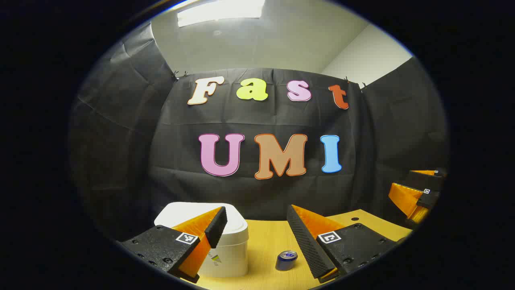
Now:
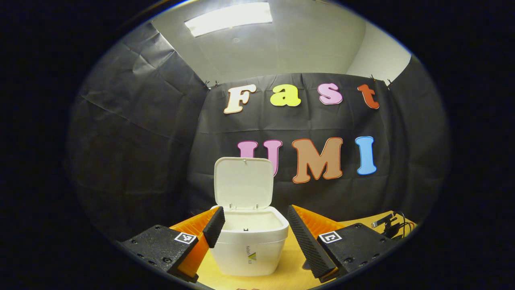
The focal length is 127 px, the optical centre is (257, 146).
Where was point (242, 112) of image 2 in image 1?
[206, 104]
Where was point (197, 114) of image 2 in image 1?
[161, 105]
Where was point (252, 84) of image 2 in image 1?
[220, 76]
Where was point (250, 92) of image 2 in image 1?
[217, 83]
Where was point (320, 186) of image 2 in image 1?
[283, 183]
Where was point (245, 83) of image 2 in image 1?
[213, 75]
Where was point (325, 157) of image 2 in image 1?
[289, 153]
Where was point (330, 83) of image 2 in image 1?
[301, 80]
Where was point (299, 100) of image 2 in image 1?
[266, 95]
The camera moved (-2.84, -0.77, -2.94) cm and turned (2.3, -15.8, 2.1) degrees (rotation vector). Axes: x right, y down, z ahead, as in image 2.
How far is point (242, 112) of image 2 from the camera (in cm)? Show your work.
Match in image 1: (206, 104)
Lens distortion: too large to triangulate
Depth by eye ~ 96.7 cm
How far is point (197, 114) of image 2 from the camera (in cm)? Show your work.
Match in image 1: (161, 105)
Lens distortion: too large to triangulate
Depth by eye ~ 102.0 cm
